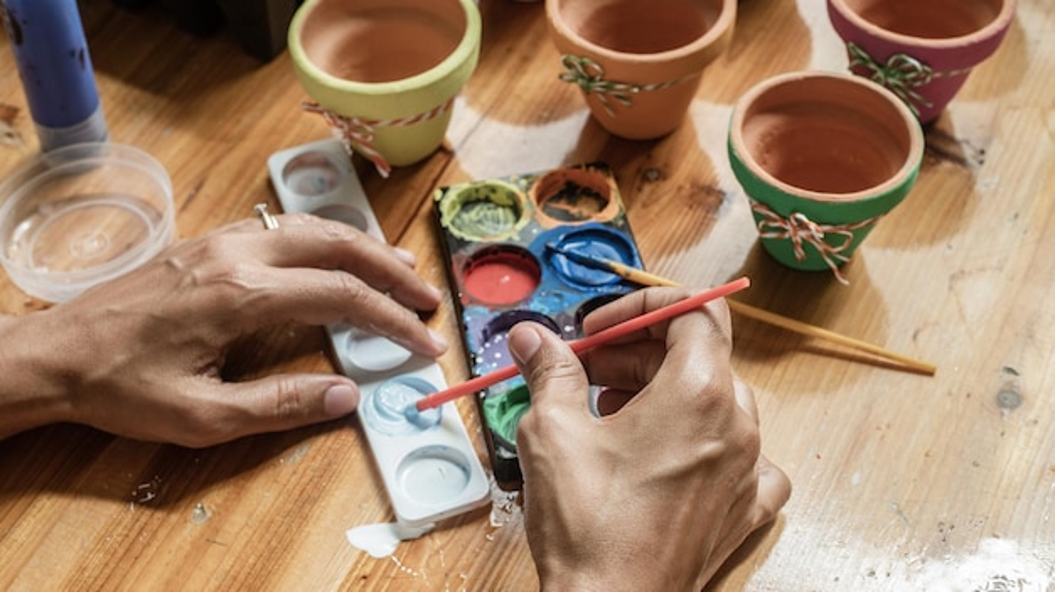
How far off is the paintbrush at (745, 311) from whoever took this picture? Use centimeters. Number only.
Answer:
65.8
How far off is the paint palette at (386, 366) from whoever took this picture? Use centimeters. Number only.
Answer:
64.5
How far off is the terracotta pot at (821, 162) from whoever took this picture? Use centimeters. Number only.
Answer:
68.4
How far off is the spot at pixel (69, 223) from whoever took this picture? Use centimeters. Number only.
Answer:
69.9
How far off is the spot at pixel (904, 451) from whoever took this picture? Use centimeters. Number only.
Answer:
62.5
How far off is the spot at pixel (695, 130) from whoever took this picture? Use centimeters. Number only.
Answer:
72.6
